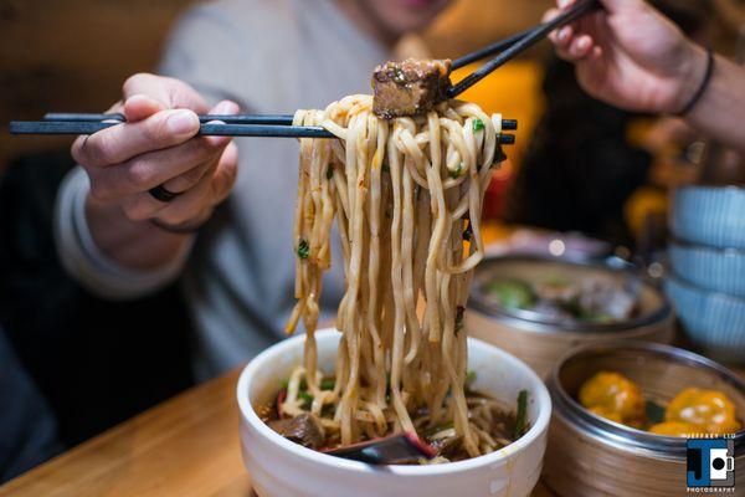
The actual length of the braised pork cube near (x=410, y=87) is close to 3.9 centimetres.
Taking its longest dimension, the bamboo steamer near (x=553, y=333) measures about 13.6 centimetres.
Between the gray sweater sleeve near (x=92, y=256) and the chopsticks near (x=207, y=124), the more distant from the lens is the gray sweater sleeve.
A gripper closing on the gray sweater sleeve near (x=92, y=256) needs an opening of about 9.2 centimetres.
The noodles near (x=392, y=265) is approximately 8.8 centimetres in width.
